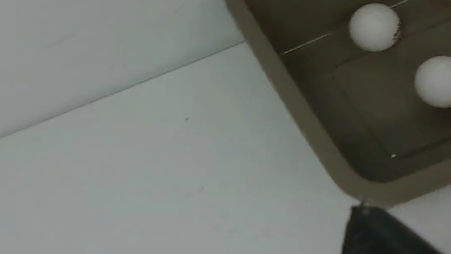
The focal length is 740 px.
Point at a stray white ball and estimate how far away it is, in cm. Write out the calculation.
Location: (441, 77)
Edge pixels: (443, 56), (443, 107)
Span in the image = 107 - 56 = 51 px
Physical span ≈ 3.9 cm
Depth = focal length * physical span / span in the image = 740 * 3.9 / 51 = 56.6 cm
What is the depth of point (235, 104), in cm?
62.5
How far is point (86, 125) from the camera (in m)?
0.641
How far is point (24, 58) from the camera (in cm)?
58.2
